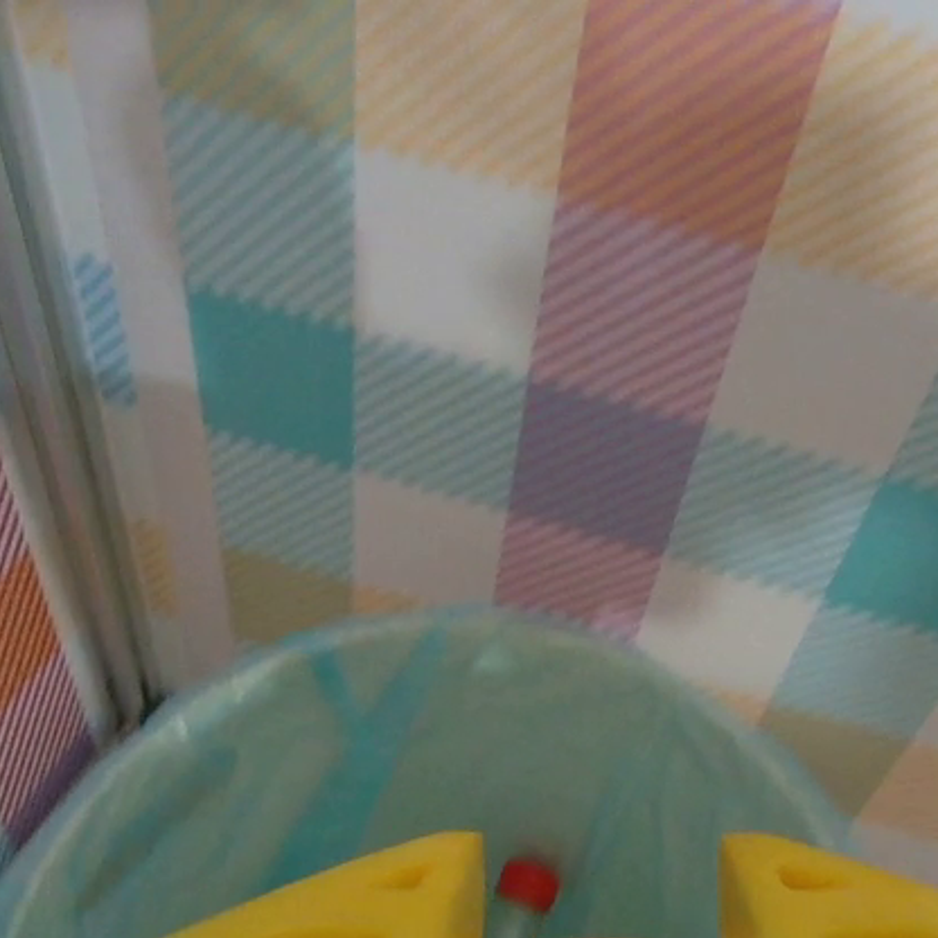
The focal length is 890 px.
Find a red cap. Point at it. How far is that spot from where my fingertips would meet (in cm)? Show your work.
Where the fingertips would meet: pixel (603, 879), depth: about 9.3 cm
Red cap: pixel (526, 880), depth: about 43.7 cm
Forward = object depth - fingertip depth = 43.7 - 9.3 = 34.4 cm
Right of the fingertips: about -3.5 cm
Down from the fingertips: about 13.1 cm
Straight-line distance = sqrt(forward^2 + right^2 + down^2) = sqrt(34.4^2 + (-3.5)^2 + 13.1^2) = 37.0 cm
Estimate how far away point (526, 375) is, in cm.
42.3
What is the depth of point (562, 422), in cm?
43.6
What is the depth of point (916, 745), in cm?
53.0
